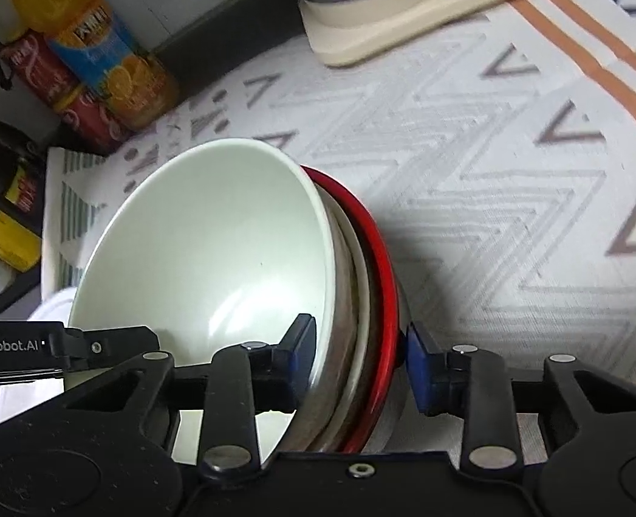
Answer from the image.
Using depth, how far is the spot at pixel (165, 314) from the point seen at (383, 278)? 12.4cm.
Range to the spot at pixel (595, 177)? 22.7cm.
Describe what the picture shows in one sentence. A black robotic gripper has its fingers on either side of a tilted stack of bowls above a white cloth with geometric patterns, with drinks in the background.
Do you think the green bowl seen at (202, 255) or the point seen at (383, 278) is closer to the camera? The point seen at (383, 278).
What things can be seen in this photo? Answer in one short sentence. There are nested bowls, a black gripper, a patterned cloth, red cans, an orange drink bottle and part of a cream-coloured object.
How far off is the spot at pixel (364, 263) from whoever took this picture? 14.2cm.
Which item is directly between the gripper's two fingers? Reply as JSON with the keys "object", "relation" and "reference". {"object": "stack of bowls", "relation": "between", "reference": "gripper fingers"}
